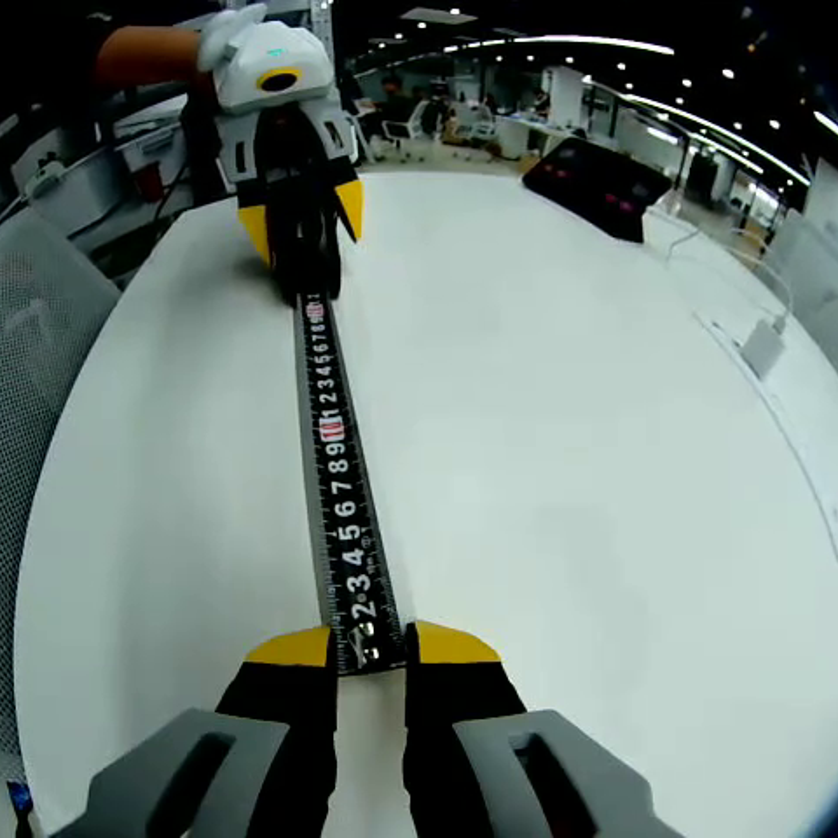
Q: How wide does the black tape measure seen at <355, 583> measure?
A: About 2.5 cm across.
